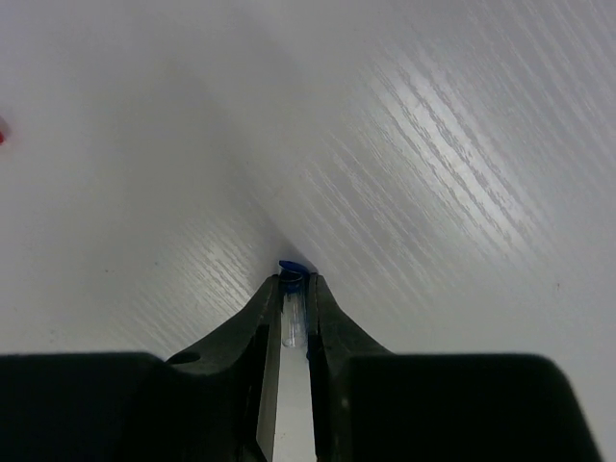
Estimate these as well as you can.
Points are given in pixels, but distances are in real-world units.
I'm wondering how far the spot at 273,45 is from the spot at 398,218. No need to be exact.
About 0.07 m
What distance separates the spot at 548,62 from the camera? No need to be exact.
About 0.12 m
How far from the camera would you say the spot at 361,83 is? No need to be exact.
About 0.13 m
What distance separates the spot at 421,201 from the camera? No need to be exact.
About 0.14 m
The spot at 247,239 is it farther from camera than the spot at 273,45?
Yes
For this image, determine the depth of the spot at 302,180. No need to be exact.
About 0.14 m
